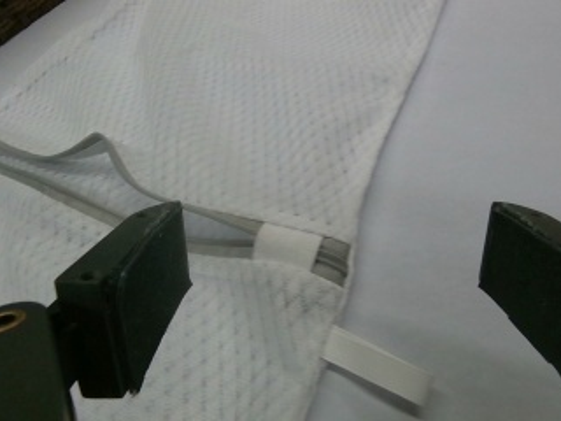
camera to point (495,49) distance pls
20.6 centimetres.

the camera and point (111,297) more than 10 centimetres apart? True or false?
False.

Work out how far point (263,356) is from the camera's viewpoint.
13.3 centimetres.

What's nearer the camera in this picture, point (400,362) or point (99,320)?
Point (99,320).

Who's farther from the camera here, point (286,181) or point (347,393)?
Point (286,181).

